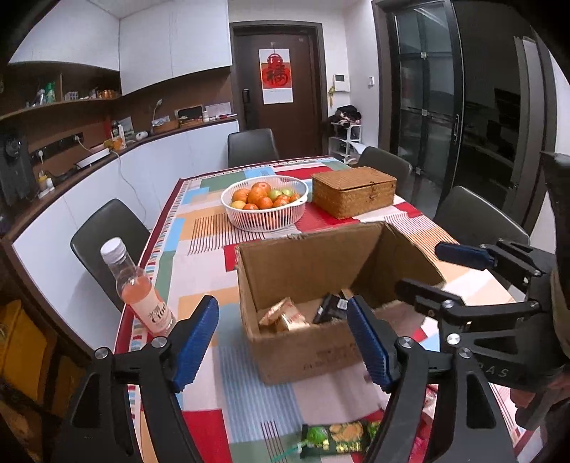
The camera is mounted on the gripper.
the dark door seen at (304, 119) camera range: 88.0 in
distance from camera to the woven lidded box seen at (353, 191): 22.5 in
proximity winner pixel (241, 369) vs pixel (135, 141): pixel (241, 369)
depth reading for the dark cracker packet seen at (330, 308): 13.5 in
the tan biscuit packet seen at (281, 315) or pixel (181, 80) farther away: pixel (181, 80)
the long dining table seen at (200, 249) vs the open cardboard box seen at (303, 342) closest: the open cardboard box
